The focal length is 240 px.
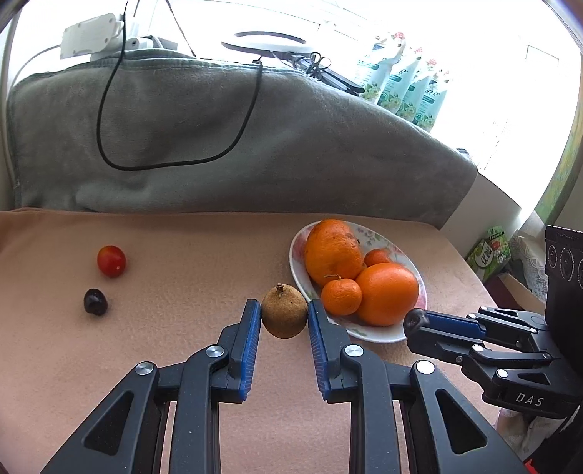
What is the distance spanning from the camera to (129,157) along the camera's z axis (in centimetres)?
20.0

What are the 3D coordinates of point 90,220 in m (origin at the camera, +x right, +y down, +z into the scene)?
(-0.250, -0.024, 0.216)

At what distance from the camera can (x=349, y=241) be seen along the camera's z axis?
8.88 inches

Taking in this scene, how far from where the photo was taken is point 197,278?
0.221m

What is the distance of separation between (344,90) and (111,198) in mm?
329

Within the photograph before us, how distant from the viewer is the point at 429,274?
34.3 cm

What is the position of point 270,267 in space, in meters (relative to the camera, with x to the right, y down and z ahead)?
(-0.023, 0.034, 0.260)

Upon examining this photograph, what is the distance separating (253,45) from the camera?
367 millimetres

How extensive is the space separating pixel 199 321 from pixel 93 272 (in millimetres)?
129

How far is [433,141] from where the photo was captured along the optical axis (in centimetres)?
32.1

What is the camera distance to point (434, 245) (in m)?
0.421

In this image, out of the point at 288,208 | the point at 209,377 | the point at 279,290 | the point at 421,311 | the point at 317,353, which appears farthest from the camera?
the point at 288,208

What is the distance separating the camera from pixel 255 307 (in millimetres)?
113

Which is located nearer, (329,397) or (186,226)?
(329,397)

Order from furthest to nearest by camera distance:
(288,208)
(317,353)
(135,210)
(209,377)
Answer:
(288,208) > (135,210) > (317,353) > (209,377)

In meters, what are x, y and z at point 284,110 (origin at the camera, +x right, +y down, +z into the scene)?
(-0.007, -0.138, 0.230)

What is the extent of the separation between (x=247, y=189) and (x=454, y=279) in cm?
39.0

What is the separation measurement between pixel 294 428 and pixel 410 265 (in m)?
0.248

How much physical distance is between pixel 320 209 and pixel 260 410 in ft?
0.879

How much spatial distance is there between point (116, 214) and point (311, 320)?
0.266m

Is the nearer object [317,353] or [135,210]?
[317,353]

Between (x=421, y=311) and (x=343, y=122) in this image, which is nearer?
(x=421, y=311)

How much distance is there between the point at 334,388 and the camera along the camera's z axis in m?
0.064
